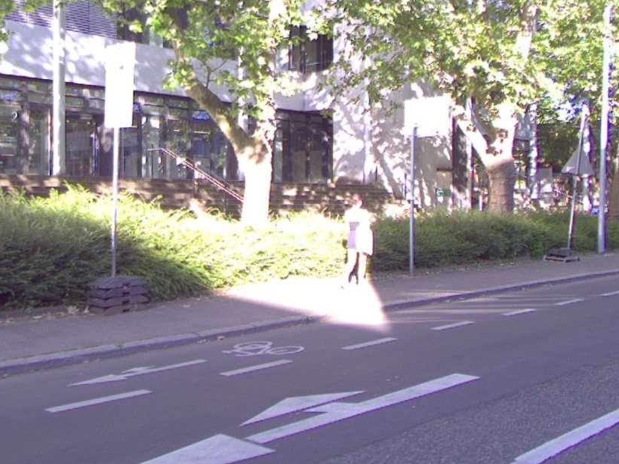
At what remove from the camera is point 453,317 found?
1097 centimetres

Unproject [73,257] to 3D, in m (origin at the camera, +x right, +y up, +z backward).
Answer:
(-3.12, -0.34, -9.63)

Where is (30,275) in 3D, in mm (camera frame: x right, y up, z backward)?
(-3522, -552, -9113)

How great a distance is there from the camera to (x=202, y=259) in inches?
449

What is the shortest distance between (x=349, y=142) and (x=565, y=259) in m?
13.7

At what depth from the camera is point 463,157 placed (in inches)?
1386

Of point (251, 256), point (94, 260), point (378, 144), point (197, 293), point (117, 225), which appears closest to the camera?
point (94, 260)

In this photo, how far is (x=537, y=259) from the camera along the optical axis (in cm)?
2006

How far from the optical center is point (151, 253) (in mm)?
10918

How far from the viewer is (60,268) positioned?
955 cm

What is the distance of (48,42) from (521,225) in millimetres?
15175

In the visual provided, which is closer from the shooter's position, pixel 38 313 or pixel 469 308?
pixel 38 313

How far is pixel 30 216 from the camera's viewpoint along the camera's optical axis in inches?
384

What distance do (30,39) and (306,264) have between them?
565 inches

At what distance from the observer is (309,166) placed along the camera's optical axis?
3491 centimetres

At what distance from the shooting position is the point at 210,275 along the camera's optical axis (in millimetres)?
11448

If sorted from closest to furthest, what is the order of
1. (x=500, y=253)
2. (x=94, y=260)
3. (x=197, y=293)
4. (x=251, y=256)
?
(x=94, y=260) → (x=197, y=293) → (x=251, y=256) → (x=500, y=253)

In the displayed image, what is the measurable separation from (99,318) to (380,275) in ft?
23.6

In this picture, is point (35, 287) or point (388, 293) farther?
point (388, 293)

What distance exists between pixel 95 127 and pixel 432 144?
14.4 meters

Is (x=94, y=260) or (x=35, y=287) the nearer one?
(x=35, y=287)

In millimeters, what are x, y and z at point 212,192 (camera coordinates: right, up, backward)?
(-2935, 1129, -22617)

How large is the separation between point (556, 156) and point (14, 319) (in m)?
62.0
